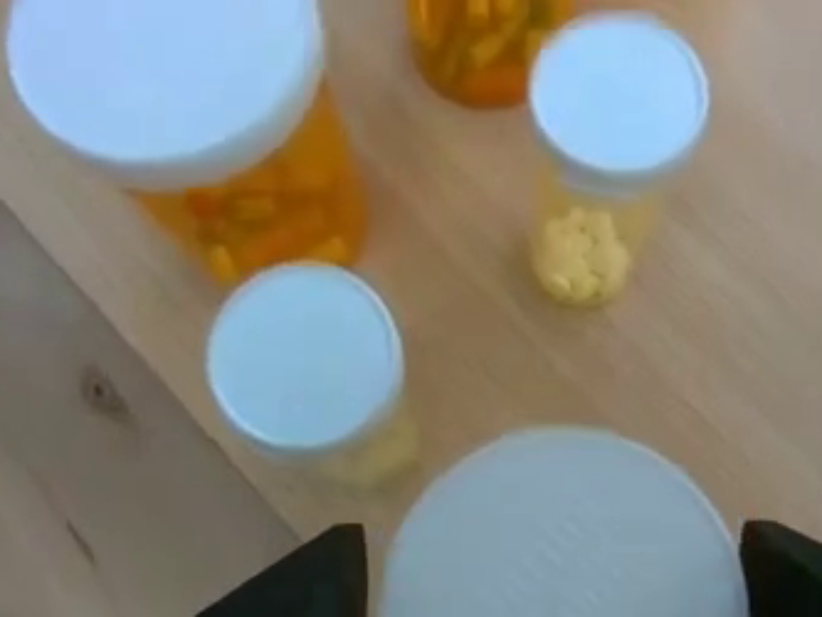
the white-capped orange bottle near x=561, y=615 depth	9cm
